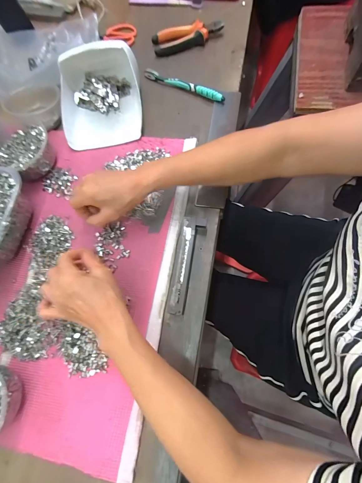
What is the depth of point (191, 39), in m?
0.517
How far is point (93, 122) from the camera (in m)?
0.426
